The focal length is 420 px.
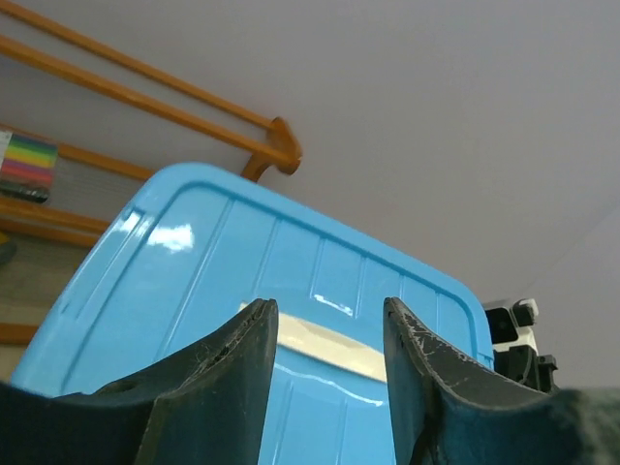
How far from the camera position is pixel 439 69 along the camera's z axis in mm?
582

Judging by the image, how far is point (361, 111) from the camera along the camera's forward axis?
1.982 feet

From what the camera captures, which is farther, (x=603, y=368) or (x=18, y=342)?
(x=603, y=368)

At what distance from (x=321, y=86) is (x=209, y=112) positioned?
0.499 ft

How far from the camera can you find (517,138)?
2.224ft

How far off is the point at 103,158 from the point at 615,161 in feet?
2.877

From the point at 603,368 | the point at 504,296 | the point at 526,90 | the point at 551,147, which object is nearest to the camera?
the point at 526,90

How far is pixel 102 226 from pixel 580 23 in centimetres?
69.4

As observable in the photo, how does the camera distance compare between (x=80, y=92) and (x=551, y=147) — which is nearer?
(x=80, y=92)

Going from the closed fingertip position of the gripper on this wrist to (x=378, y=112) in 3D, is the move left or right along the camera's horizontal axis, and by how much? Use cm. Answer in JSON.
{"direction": "right", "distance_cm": 9.4}

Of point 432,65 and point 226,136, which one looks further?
point 432,65

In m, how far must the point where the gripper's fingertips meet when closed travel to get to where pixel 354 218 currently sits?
0.587

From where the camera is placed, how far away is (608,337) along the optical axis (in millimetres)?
762

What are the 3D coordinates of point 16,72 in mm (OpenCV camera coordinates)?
(-320, -176, 489)

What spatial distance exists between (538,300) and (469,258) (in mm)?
227

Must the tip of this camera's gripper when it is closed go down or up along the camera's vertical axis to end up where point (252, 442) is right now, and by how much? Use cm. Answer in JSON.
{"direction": "down", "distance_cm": 3.0}

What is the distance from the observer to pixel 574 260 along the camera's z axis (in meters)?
0.873

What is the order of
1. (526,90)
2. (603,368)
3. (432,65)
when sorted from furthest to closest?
(603,368) → (526,90) → (432,65)

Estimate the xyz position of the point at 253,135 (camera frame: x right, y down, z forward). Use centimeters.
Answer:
(-7.6, -13.4, 58.7)

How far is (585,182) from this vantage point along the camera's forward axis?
0.769 metres

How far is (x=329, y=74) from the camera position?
564mm

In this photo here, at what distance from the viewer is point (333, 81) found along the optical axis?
57.0cm

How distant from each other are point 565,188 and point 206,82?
678mm

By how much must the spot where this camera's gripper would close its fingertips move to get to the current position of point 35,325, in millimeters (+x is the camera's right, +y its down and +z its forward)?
(-310, 77, 341)

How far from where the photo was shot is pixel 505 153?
0.695 metres

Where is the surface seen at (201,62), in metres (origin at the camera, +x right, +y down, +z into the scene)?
(-0.132, -0.210, 0.531)

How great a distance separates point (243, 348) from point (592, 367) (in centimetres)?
91.4
